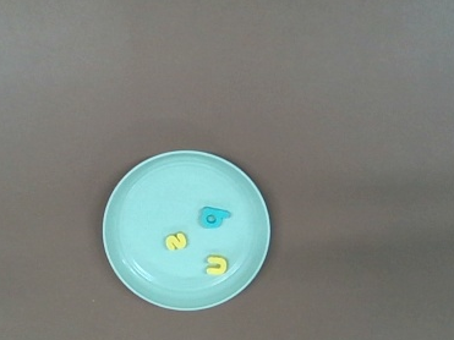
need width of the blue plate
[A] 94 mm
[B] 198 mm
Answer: B
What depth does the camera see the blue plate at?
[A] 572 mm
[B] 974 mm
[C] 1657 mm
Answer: A
